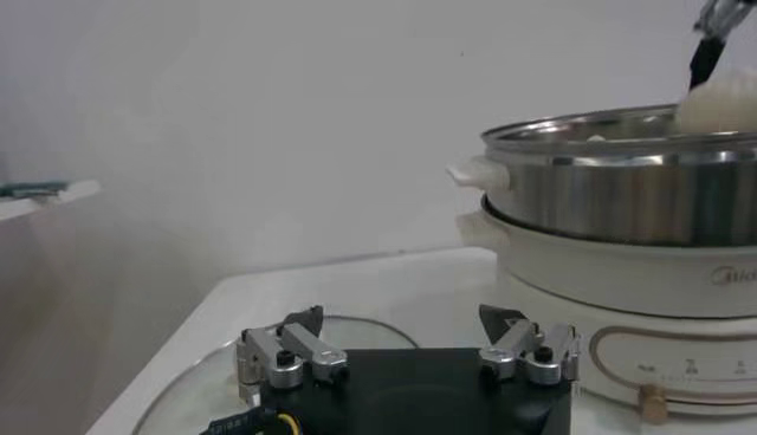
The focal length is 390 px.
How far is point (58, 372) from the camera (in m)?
0.76
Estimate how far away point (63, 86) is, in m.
0.61
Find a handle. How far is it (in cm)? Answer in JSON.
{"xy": [481, 174], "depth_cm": 34.7}
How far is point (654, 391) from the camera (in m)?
0.29
